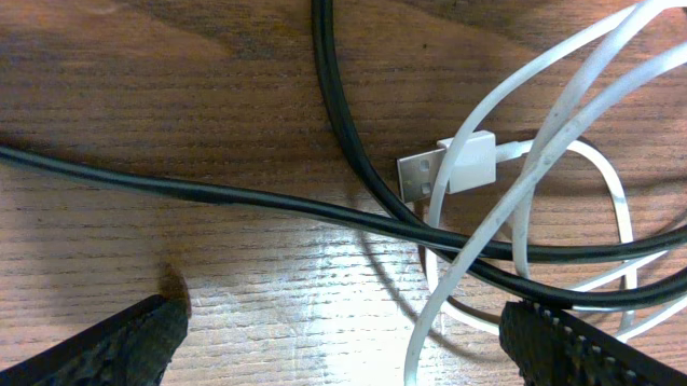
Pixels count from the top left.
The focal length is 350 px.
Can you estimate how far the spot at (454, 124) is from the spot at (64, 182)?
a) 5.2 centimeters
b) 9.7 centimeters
b
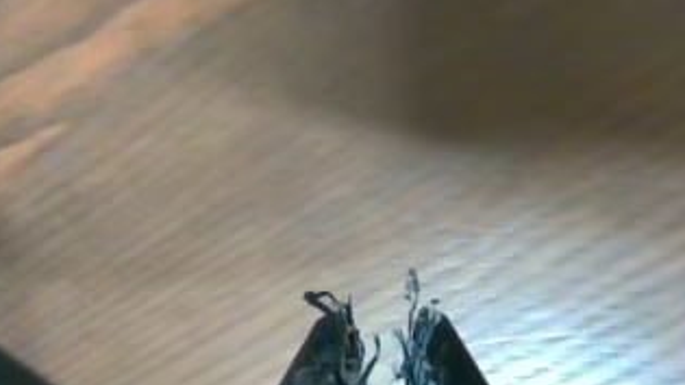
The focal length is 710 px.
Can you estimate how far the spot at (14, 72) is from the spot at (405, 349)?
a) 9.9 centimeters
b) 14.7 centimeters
b
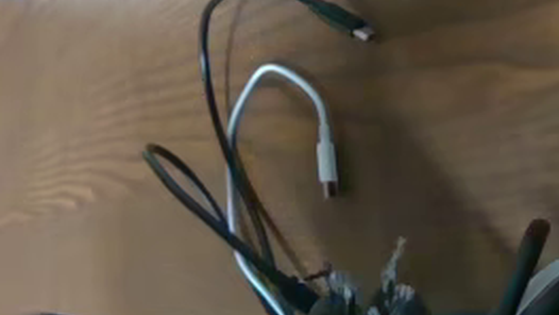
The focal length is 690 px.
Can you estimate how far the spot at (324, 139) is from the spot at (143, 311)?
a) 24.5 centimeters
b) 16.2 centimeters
a
